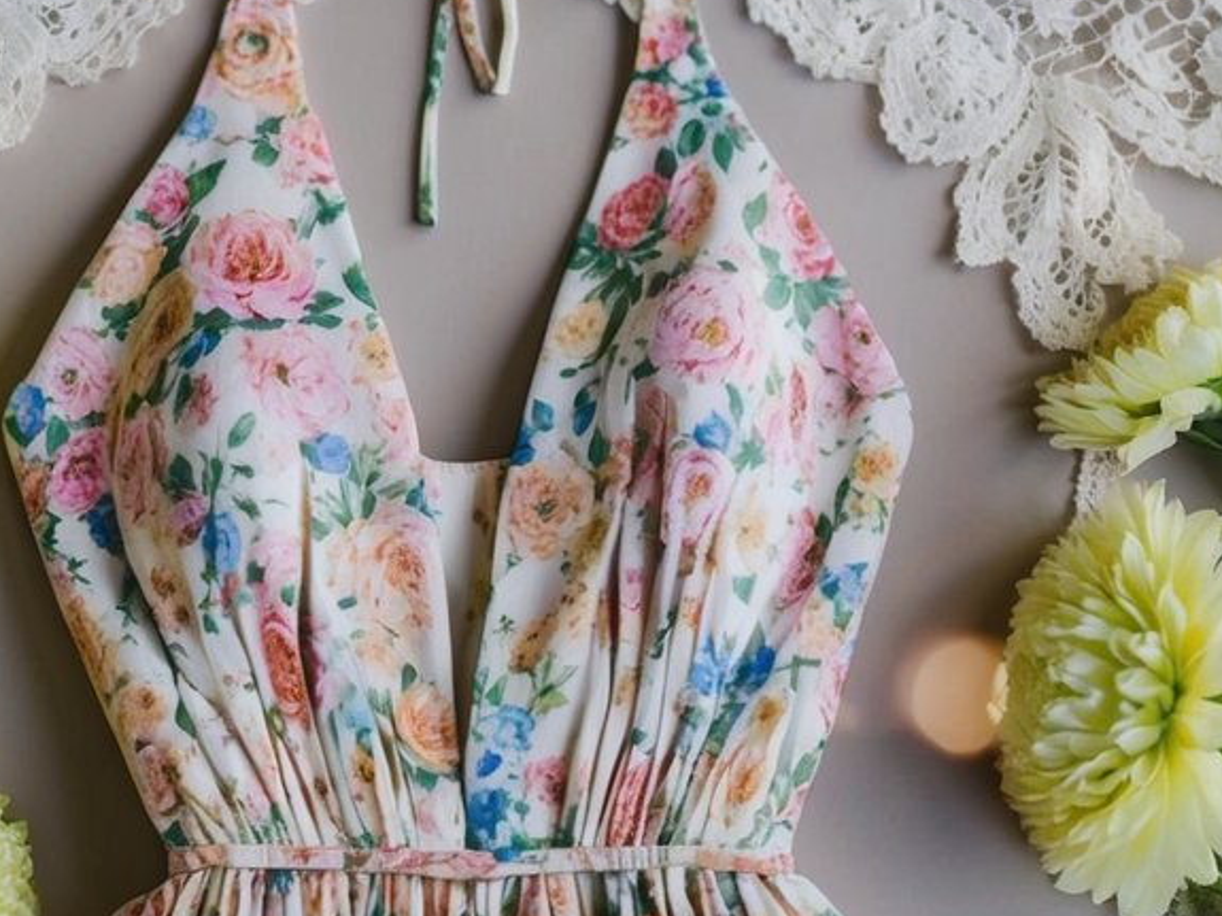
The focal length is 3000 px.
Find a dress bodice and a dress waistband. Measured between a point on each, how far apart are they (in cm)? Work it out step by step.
Dress bodice: pixel (328, 472), depth ≈ 109.9 cm
Dress waistband: pixel (466, 859), depth ≈ 107.6 cm
Gap in the image plane ≈ 14.7 cm
Depth gap = 109.9 - 107.6 = 2.3 cm
Total distance = sqrt(gap in the image plane^2 + depth gap^2) = sqrt(14.7^2 + 2.3^2) = 14.9 cm
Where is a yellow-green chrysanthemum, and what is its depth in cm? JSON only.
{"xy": [1142, 702], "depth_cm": 106.1}
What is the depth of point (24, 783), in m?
1.143
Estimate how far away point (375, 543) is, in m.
1.103
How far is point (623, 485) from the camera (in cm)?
108.7
